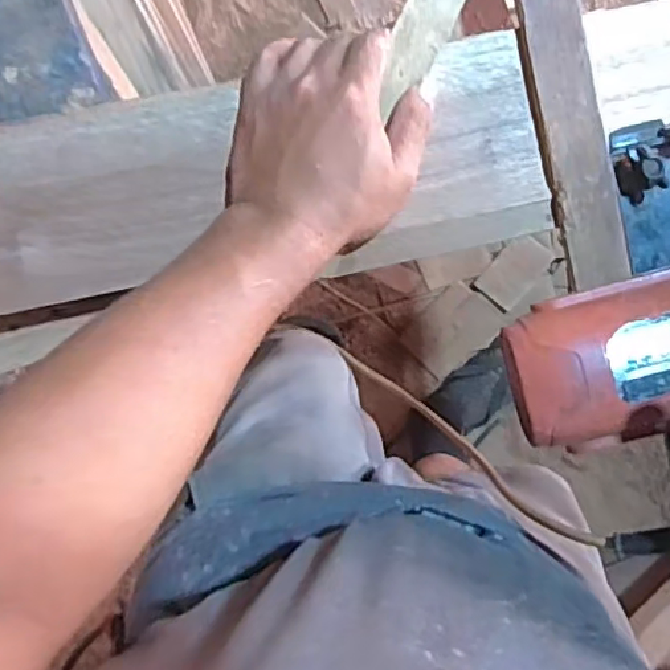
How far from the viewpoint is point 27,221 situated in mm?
497

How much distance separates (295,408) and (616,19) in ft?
1.40

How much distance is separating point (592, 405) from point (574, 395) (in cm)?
1.2

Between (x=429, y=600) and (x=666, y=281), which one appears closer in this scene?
(x=429, y=600)

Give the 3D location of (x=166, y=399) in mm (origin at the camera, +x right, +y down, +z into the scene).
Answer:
(-74, 28, 373)

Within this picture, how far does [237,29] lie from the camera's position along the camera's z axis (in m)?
1.30

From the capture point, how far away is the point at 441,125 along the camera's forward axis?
1.549ft

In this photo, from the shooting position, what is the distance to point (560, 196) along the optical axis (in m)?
0.47

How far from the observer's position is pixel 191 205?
0.50m

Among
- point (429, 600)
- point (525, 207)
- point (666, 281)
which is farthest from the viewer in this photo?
point (525, 207)

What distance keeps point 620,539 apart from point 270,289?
0.805ft

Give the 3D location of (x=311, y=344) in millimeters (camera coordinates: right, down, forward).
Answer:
(-19, 8, 873)

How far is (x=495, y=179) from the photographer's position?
0.48m

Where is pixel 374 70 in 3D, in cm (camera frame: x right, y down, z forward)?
(2.5, -15.8, 43.9)

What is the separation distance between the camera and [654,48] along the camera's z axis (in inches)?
18.25

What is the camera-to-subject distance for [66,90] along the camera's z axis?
1.902 ft

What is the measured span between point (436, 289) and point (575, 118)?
0.87 m

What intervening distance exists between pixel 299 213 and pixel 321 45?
0.12 metres

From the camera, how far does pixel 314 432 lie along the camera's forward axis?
66.1 cm

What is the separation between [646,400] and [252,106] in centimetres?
29.1

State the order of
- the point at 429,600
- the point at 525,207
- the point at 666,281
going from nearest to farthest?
1. the point at 429,600
2. the point at 666,281
3. the point at 525,207
